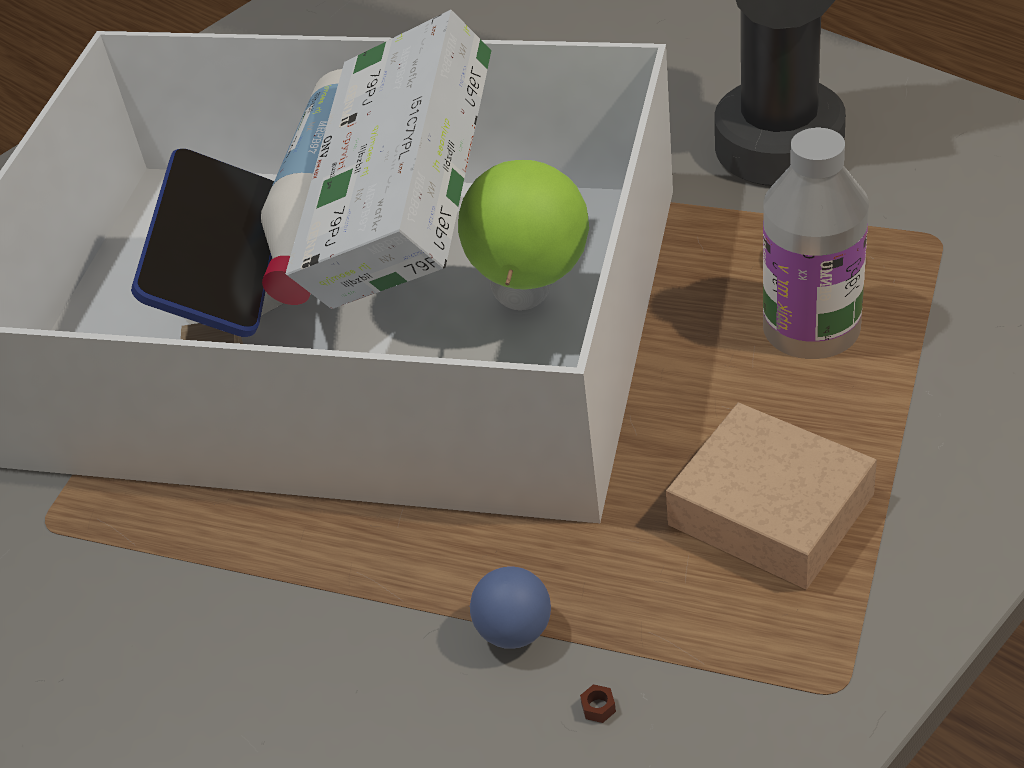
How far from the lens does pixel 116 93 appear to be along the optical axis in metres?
1.113

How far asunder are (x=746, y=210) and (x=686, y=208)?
4.1 cm

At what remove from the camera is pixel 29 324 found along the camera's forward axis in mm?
1021

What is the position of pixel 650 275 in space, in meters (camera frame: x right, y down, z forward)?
(0.089, -0.070, 1.005)

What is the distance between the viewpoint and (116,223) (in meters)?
1.123

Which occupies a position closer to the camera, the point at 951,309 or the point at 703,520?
the point at 703,520

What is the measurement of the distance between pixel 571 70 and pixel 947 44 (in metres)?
1.440

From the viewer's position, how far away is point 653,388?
3.121 ft

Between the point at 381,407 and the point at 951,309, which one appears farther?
the point at 951,309

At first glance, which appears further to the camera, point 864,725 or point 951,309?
point 951,309

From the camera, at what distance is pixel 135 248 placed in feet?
3.610

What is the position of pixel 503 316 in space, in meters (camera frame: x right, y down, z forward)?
(-0.005, -0.044, 1.007)

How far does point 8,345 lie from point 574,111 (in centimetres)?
40.1

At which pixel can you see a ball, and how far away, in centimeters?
(510, 607), 79.9 centimeters

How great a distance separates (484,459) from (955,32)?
1700mm

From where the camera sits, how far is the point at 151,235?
3.090 ft

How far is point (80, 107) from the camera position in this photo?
106.5 centimetres

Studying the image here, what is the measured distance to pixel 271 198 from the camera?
95.8 cm

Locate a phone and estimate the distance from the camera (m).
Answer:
[206,245], 0.958 m
